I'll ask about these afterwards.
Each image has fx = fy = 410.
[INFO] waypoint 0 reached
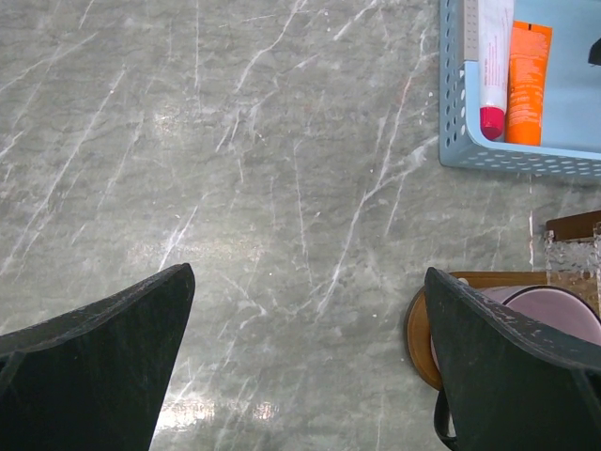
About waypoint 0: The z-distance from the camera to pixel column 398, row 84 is 371 mm.
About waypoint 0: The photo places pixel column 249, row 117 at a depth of 354 mm.
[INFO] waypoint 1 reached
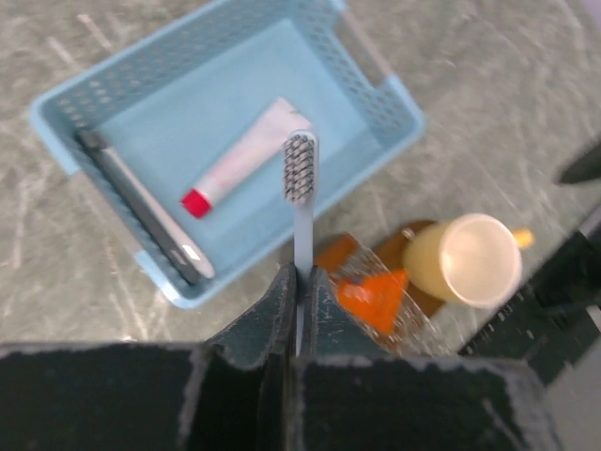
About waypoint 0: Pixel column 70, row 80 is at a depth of 344 mm.
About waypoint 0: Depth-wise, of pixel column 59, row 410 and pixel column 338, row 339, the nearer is pixel column 59, row 410.
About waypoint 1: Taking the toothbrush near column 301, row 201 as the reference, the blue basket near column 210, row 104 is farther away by 322 mm.
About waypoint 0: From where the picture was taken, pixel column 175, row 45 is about 356 mm away.
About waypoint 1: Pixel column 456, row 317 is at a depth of 480 mm.
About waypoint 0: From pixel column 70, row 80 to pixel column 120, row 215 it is 121 mm.
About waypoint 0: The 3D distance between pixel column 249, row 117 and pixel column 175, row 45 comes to 90 mm.
